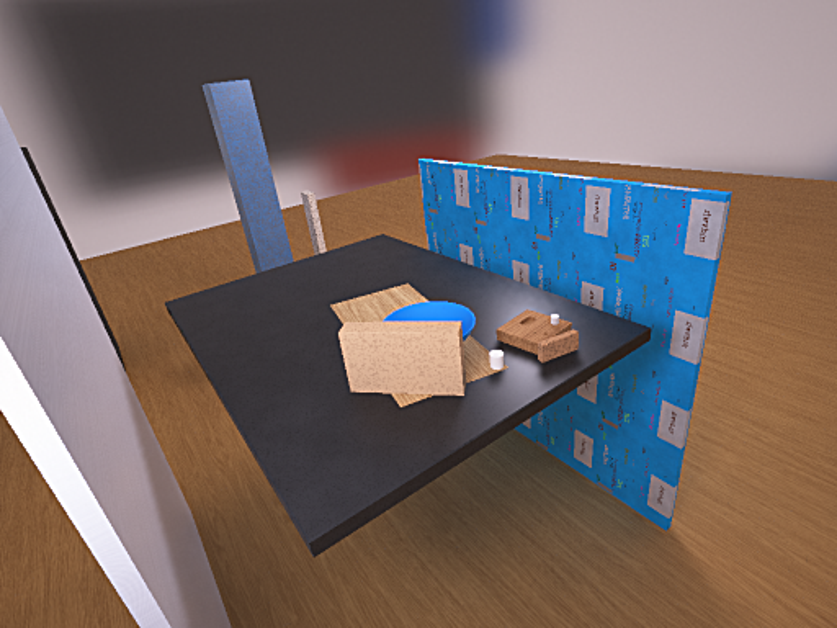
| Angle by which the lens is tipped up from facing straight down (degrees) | 63 |
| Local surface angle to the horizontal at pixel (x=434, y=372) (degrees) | 90 |
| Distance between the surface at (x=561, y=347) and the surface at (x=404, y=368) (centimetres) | 27.8 |
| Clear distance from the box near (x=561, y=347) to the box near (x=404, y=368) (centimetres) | 13.7 |
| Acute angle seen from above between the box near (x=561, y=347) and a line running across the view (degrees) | 25 |
